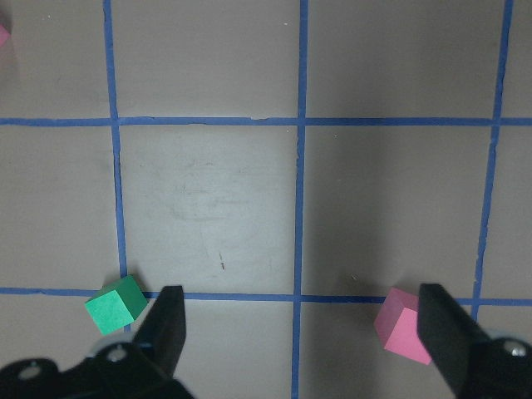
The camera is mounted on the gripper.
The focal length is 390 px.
Question: Where does the green cube sit relative to the end effector, in its frame, along all three axes? [meters] Round it. Format: JSON Count left and down and forward as positive.
Answer: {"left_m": 0.22, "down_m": 0.16, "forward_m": 0.30}

